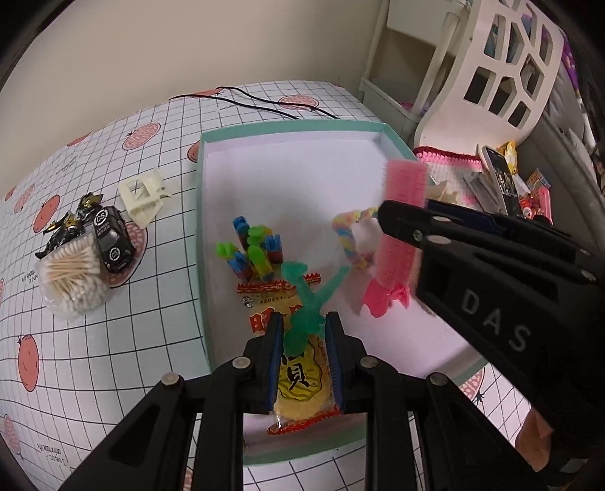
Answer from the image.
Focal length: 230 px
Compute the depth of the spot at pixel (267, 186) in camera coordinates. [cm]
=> The camera is 21.2 centimeters from the spot at pixel (267, 186).
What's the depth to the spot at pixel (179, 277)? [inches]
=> 6.5 inches from the camera.
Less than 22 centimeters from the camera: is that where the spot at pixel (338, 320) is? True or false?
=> True.
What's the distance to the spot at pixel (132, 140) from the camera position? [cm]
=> Depth: 24.4 centimeters.
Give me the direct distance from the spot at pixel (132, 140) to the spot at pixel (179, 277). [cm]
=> About 26.0 centimeters, straight-line.
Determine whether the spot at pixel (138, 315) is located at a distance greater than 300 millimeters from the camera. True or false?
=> False.
